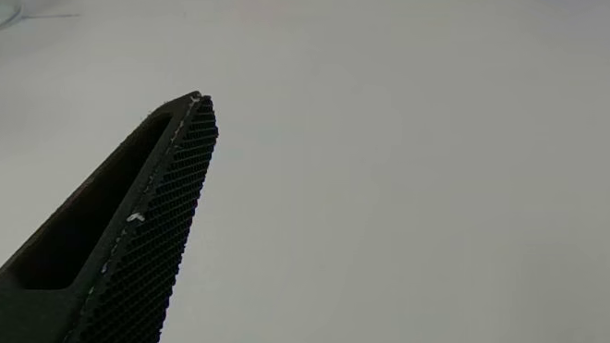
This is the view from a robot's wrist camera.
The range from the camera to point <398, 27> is 425 millimetres.
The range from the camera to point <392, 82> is 373 millimetres.
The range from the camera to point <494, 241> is 269 millimetres.
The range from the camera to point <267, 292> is 267 millimetres.
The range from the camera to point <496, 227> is 274 millimetres.
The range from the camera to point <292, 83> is 387 millimetres.
